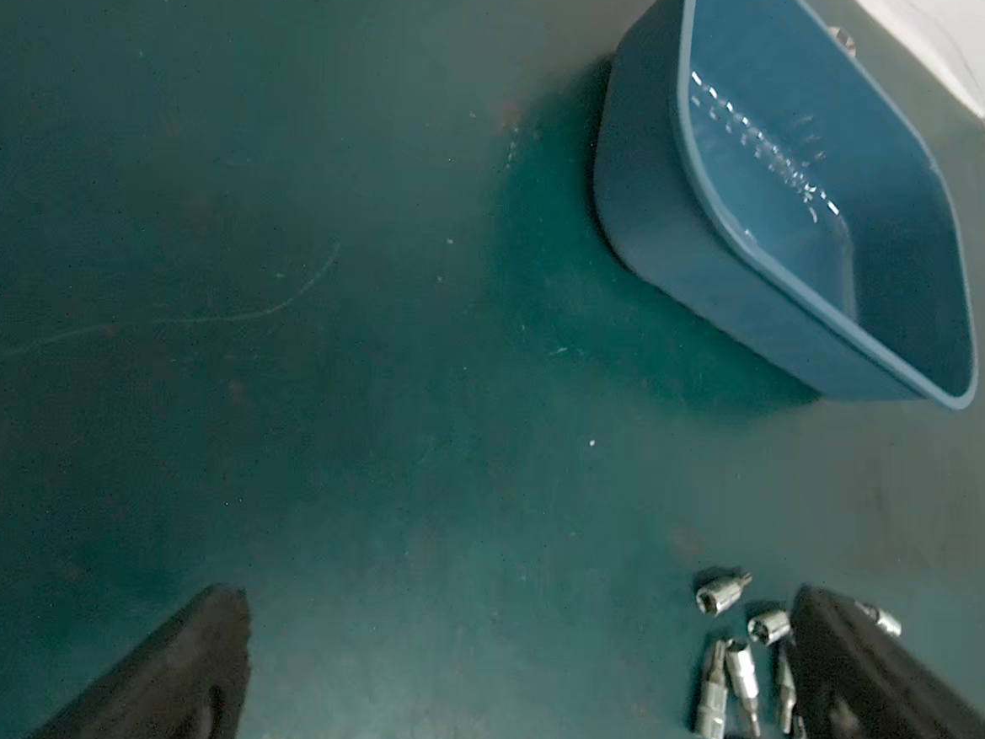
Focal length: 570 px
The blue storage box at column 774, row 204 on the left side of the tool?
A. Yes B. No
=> B
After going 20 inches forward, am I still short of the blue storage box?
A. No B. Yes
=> A
